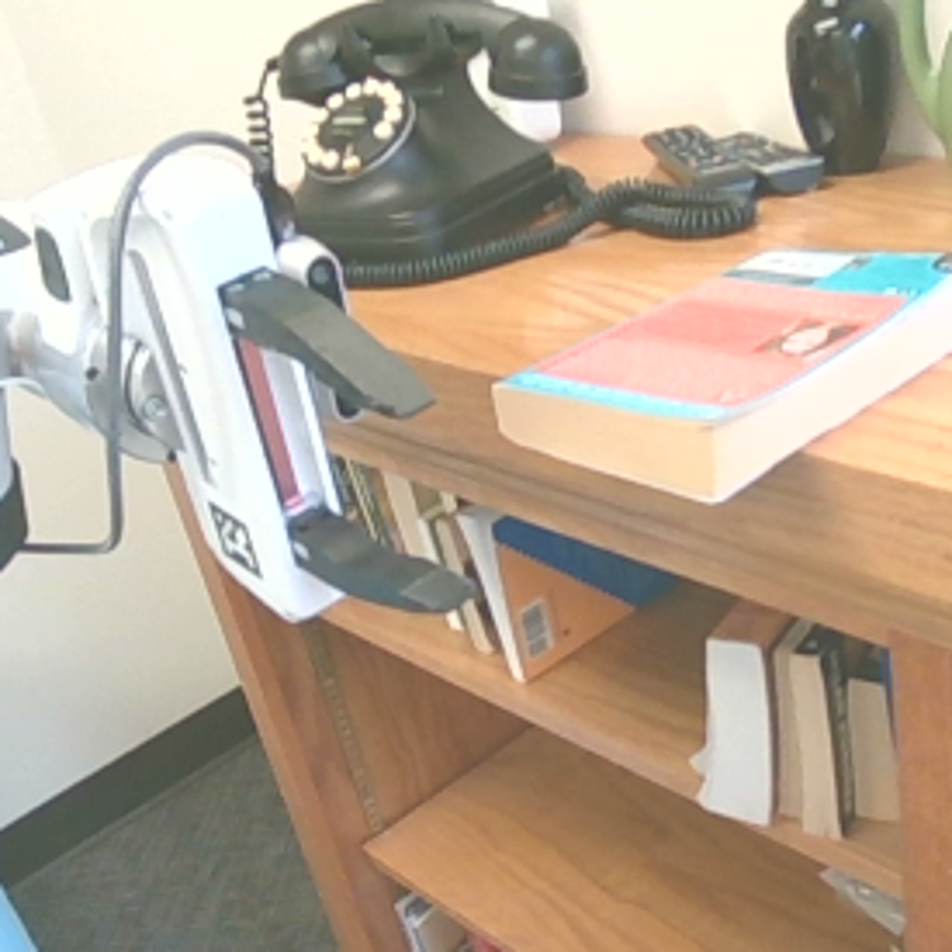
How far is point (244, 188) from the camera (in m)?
0.50
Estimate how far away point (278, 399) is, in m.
0.56
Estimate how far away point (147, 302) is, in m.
0.55
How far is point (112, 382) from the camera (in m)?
0.57
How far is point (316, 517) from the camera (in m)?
0.57
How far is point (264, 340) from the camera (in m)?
0.50
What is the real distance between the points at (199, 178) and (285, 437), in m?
0.11
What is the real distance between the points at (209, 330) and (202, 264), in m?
0.03
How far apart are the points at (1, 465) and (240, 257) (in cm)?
18.7
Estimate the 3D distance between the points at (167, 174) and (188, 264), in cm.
3.6
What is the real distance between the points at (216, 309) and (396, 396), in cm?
9.5
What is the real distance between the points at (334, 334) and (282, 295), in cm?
3.2
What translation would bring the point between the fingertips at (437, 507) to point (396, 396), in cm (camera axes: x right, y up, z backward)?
-1.0, 3.5, 3.1
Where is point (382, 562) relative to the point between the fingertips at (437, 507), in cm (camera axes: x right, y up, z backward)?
-2.8, -1.8, -4.5
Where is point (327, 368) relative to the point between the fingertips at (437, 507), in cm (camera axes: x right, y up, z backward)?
-3.6, 4.7, 2.0
